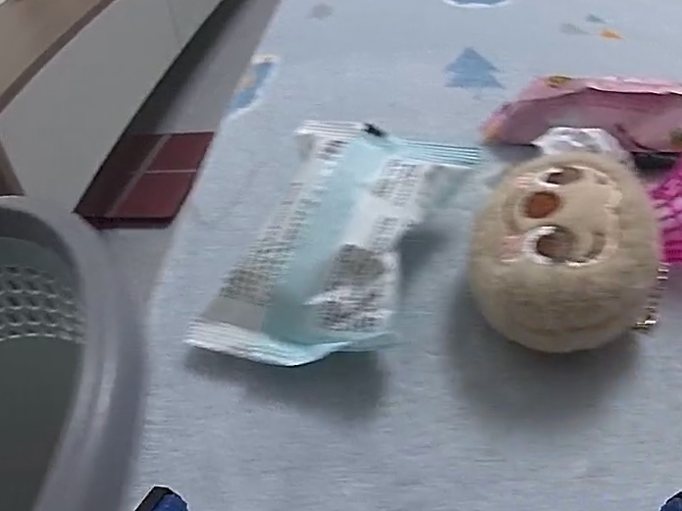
<question>Is the beige plush toy small enough across to fit between gripper fingers set to 90 mm? (yes/no)</question>
<answer>yes</answer>
<question>In this wrist photo, which way must the beige plush toy be shifted sideways to sit at the horizontal centre?</question>
<answer>left</answer>
